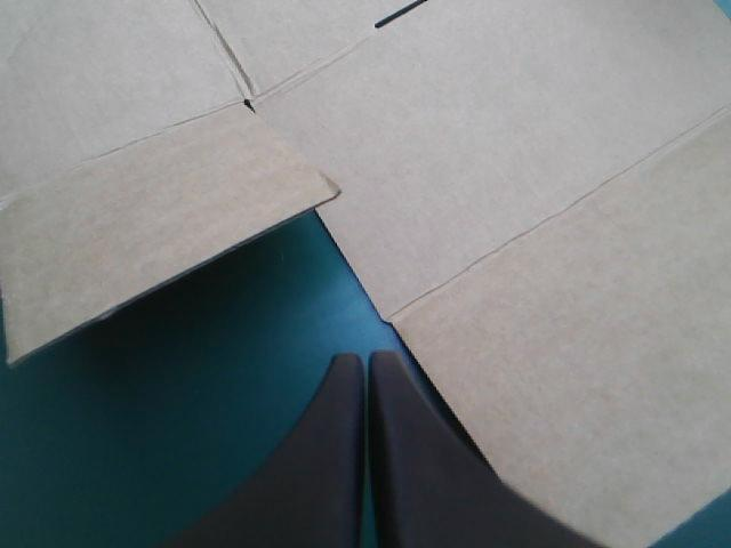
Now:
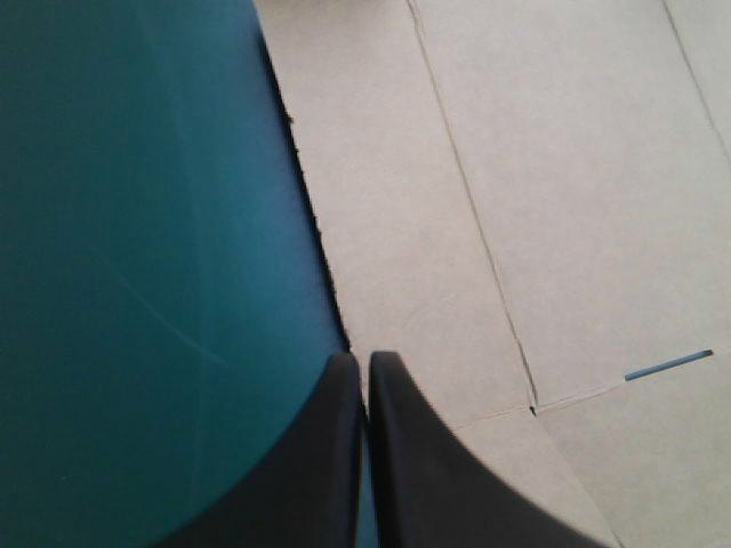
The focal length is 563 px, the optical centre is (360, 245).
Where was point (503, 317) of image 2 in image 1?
out of view
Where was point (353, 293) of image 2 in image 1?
out of view
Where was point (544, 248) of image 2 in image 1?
out of view
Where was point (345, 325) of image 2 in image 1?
out of view
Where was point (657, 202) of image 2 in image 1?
out of view
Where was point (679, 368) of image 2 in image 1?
out of view
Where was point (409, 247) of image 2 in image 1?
out of view
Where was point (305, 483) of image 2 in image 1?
on the gripper
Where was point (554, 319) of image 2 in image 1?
out of view
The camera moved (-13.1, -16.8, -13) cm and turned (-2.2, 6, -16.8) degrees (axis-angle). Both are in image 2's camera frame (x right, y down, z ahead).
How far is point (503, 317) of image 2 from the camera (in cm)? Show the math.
In image 1: out of view, so can't triangulate
Depth ≈ 32.9 cm
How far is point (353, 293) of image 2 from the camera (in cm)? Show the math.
In image 1: out of view, so can't triangulate
Depth ≈ 31.8 cm
